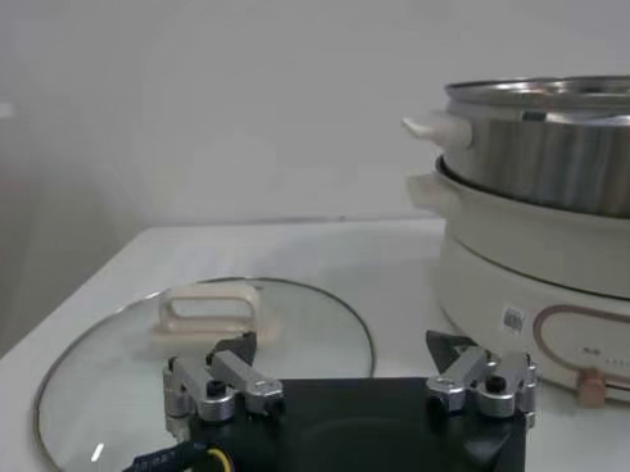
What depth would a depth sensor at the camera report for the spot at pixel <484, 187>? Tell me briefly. Roughly 31.8 cm from the viewpoint.
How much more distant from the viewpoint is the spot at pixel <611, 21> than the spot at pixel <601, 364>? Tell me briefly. Depth difference is 30.0 cm.
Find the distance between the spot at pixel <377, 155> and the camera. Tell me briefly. Roughly 66.3 cm.
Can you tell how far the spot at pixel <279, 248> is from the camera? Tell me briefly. I'd say 60.6 cm.
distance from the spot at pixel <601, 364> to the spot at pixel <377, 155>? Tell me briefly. They're about 44.5 cm apart.
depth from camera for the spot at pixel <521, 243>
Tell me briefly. 30.0 cm, roughly.
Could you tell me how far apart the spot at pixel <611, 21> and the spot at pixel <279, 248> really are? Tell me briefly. Close to 56.0 cm.
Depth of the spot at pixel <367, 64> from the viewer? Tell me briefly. Approximately 61.7 cm.
